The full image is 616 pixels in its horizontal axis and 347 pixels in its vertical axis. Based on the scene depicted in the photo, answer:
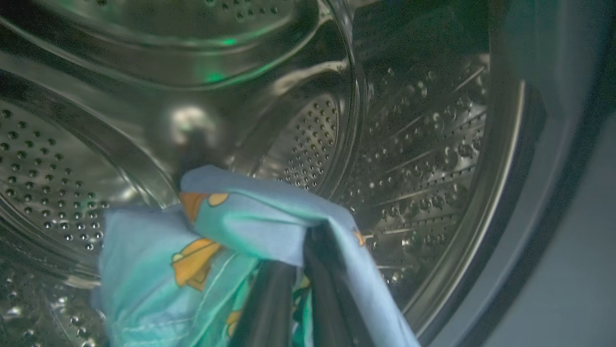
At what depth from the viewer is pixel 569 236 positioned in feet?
0.334

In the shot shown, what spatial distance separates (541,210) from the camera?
0.111 metres

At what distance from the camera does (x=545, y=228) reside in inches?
4.37

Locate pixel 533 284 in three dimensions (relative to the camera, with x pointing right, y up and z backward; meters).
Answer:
(0.118, -0.052, -0.117)

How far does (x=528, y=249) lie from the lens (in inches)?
4.70

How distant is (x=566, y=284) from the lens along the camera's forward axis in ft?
0.338

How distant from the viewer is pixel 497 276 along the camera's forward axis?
0.135 m

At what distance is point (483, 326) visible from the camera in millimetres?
139

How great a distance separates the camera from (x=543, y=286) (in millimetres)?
113

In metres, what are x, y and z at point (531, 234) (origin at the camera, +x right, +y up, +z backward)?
(0.116, -0.026, -0.117)

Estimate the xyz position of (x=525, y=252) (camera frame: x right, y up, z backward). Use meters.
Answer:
(0.116, -0.036, -0.121)

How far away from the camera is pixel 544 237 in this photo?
11.2 centimetres
